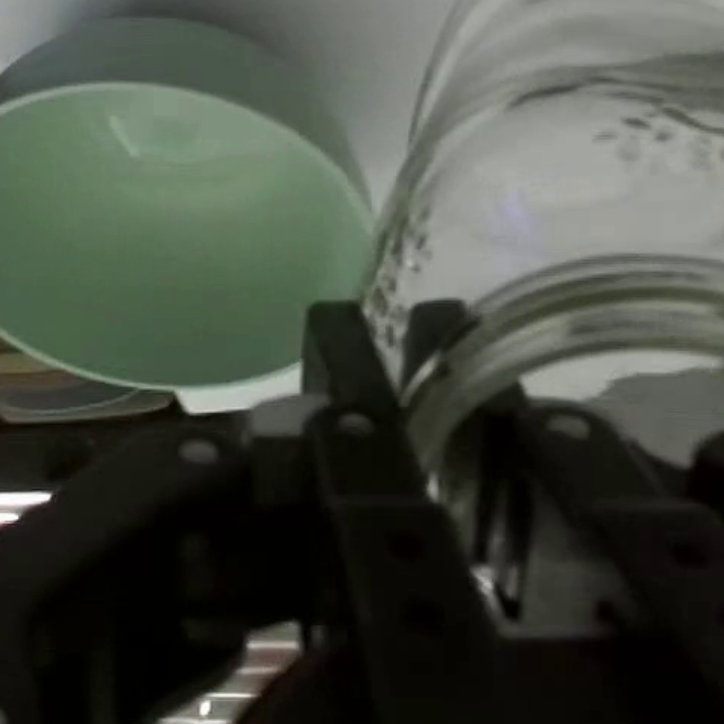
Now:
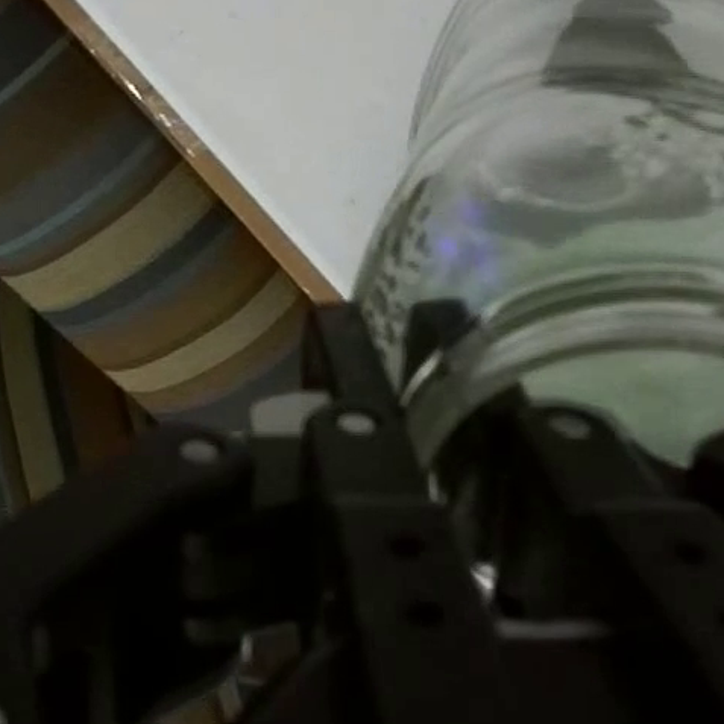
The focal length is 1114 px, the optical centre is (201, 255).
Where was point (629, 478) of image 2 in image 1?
on the gripper
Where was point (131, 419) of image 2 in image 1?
out of view
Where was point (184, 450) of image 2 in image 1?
on the gripper
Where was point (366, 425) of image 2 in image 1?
on the gripper
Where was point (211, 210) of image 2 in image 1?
out of view
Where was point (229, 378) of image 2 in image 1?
out of view
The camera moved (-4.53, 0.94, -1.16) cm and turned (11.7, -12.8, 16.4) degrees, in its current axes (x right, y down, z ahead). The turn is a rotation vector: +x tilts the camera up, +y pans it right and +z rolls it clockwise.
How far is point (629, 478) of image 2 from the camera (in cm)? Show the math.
Match in image 1: it moves with the camera, so can't triangulate
Depth: about 11.7 cm
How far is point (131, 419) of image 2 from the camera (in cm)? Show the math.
Match in image 1: out of view, so can't triangulate
Depth: about 64.8 cm
